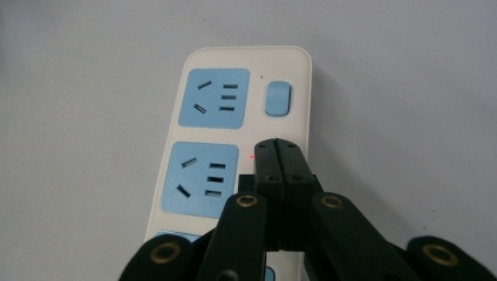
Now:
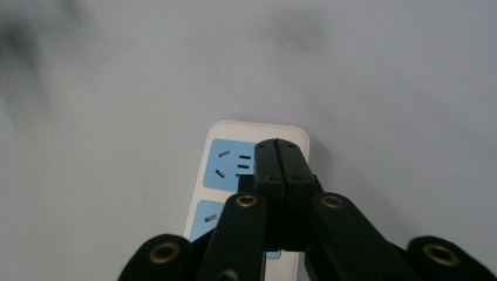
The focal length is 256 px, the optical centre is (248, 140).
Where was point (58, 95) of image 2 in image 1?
[14, 52]
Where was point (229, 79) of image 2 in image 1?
[211, 14]
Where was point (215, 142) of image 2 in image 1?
[192, 73]
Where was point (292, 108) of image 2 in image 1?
[288, 38]
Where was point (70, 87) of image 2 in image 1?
[29, 42]
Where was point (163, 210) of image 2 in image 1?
[137, 168]
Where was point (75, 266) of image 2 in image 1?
[34, 241]
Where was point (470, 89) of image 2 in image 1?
out of view
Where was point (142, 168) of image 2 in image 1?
[112, 122]
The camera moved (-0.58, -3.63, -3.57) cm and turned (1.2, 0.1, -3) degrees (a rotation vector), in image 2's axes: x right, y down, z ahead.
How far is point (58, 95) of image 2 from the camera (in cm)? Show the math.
Match in image 1: (14, 52)
Lens distortion: small
With the camera's turn undone = (14, 52) rotated by (-1.2, -0.1, 3) degrees = (20, 46)
Parallax in y = 46 − 95 = -49 px
Pixels from centre = 46 − 140 = -94 px
Depth = (focal length × move down − pixels from centre × move ahead) / parallax = (256 × (-3.63) − (-94) × (-3.57)) / (-49) = (-929.28 − 335.58) / (-49) = -1264.86 / (-49) = 25.8 cm
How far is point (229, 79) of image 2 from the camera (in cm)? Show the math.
Match in image 1: (211, 14)
Lens distortion: small
With the camera's turn undone = (211, 14) rotated by (-1.2, -0.1, 3) degrees = (217, 19)
Parallax in y = 19 − 79 = -60 px
Pixels from centre = 19 − 140 = -121 px
Depth = (focal length × move down − pixels from centre × move ahead) / parallax = (256 × (-3.63) − (-121) × (-3.57)) / (-60) = (-929.28 − 431.97) / (-60) = -1361.25 / (-60) = 22.7 cm
